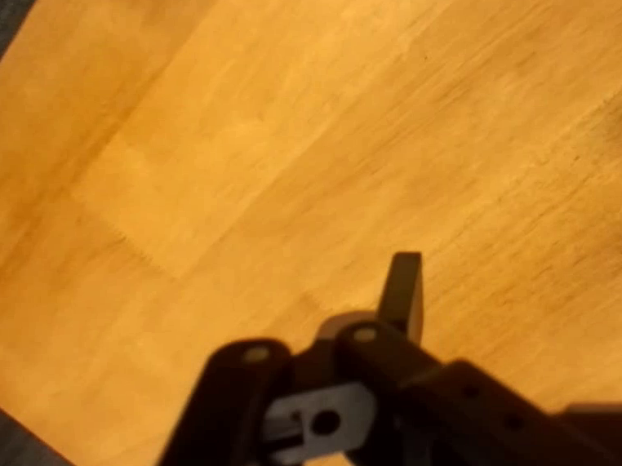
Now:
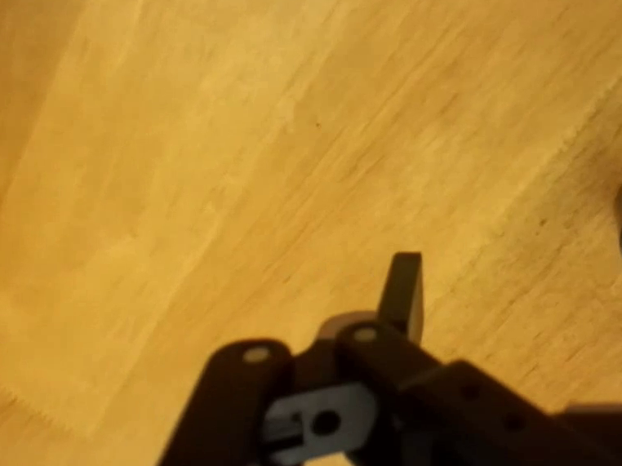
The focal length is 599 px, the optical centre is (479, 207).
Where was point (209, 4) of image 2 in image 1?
out of view
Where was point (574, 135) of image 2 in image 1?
[611, 97]
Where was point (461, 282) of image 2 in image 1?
[506, 194]
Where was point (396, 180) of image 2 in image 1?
[474, 109]
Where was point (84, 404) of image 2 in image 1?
[182, 249]
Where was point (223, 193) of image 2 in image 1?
[339, 98]
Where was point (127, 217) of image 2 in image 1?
[258, 104]
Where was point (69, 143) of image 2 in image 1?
[227, 39]
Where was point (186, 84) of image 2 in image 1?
[332, 11]
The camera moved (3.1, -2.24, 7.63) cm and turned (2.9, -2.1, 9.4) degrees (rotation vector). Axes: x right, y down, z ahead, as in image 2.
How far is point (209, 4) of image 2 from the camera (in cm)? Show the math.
Match in image 1: out of view, so can't triangulate
Estimated depth ≈ 19.6 cm
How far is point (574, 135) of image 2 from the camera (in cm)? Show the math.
Match in image 1: (611, 97)
Lens distortion: small
Corrected for the turn = (611, 97) rotated by (-2.9, 2.1, -9.4) degrees = (616, 105)
Shift in x = 616 − 574 = 42 px
Pixels from centre = 616 − 479 = 137 px
Depth = (focal length × move right − pixels from centre × move ahead) ÷ shift = (599 × 3.1 − 137 × 7.63) ÷ 42 = (1856.9 − 1045.31) ÷ 42 = 811.59 ÷ 42 = 19.3 cm
